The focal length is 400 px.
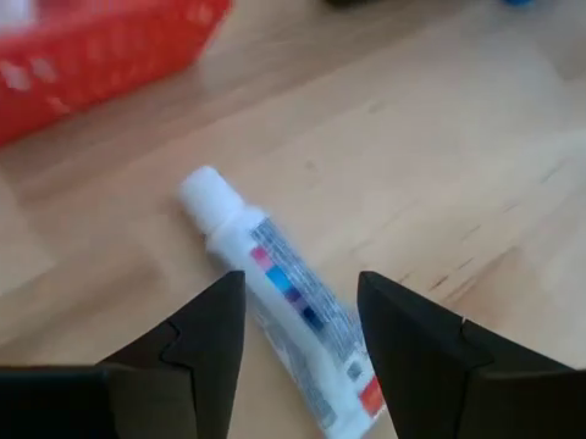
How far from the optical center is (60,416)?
3.4cm

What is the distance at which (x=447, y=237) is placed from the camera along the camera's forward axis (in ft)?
0.58

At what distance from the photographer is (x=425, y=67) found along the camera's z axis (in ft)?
0.66

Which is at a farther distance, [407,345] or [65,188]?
[65,188]

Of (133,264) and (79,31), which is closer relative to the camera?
(79,31)

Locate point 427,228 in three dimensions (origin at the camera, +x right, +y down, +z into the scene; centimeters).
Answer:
(5.8, 0.4, 17.6)

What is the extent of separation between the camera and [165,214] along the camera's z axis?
137 millimetres

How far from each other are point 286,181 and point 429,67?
4.02 inches

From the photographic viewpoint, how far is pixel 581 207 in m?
0.21

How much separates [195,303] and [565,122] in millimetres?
235

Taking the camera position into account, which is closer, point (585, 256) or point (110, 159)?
point (110, 159)

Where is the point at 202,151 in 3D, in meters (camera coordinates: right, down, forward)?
(-0.035, -0.026, 0.148)

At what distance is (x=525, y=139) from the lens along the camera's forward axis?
8.34 inches

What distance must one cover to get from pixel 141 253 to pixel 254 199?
0.150 ft

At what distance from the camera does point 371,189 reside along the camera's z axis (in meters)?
0.17

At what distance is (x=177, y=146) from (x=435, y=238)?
11.5cm

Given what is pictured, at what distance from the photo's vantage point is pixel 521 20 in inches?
9.34

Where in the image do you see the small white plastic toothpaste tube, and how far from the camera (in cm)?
(282,314), 12.3 cm
